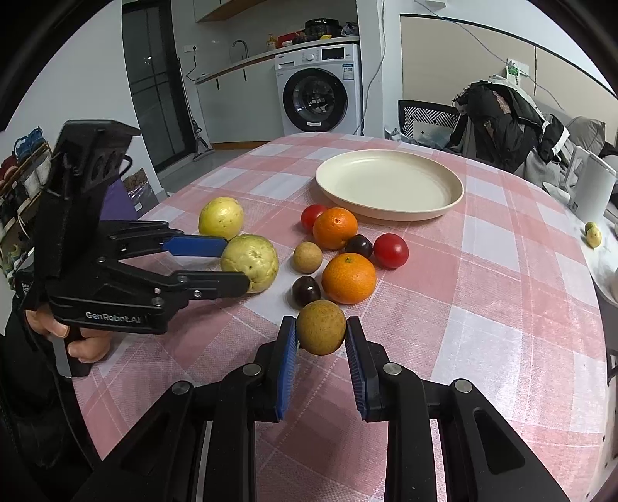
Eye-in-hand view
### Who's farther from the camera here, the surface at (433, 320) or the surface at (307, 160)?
the surface at (307, 160)

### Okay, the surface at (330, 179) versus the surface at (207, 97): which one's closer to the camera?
the surface at (330, 179)

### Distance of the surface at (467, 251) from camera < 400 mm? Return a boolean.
true

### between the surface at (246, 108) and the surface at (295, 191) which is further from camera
the surface at (246, 108)

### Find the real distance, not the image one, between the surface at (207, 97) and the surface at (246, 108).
498 mm

